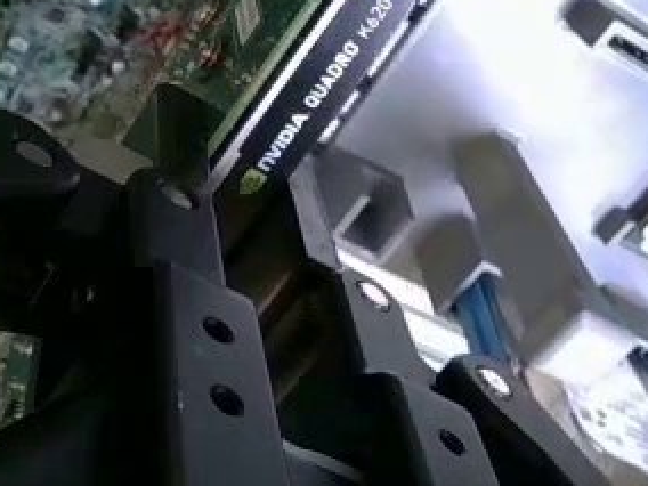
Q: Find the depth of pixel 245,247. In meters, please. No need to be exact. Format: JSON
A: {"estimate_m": 0.14}
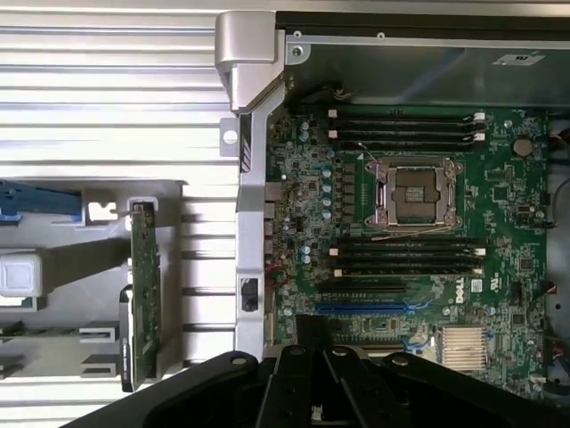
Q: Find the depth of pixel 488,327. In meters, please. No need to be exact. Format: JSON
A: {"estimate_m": 0.37}
